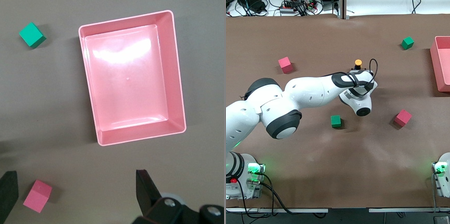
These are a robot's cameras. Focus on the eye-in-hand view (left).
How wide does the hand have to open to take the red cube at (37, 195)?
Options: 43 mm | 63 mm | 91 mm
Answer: 63 mm
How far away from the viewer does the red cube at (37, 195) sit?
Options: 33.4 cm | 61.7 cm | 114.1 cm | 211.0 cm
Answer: 61.7 cm
